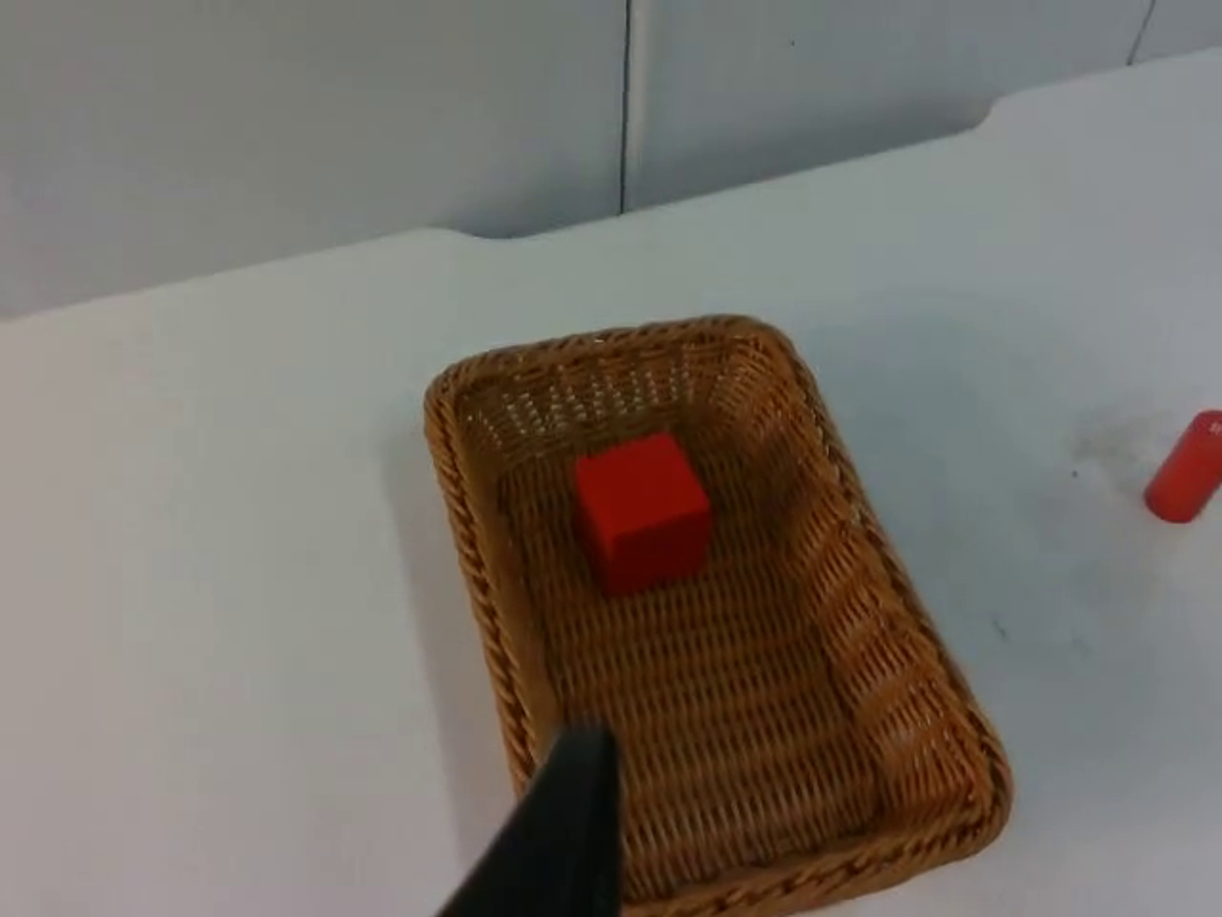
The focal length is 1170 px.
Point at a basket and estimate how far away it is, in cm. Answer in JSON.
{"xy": [816, 759], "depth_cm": 50.3}
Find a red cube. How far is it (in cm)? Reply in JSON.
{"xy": [642, 505], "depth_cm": 51.6}
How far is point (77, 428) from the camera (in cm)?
61.6
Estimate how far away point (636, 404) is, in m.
0.60
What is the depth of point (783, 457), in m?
0.57
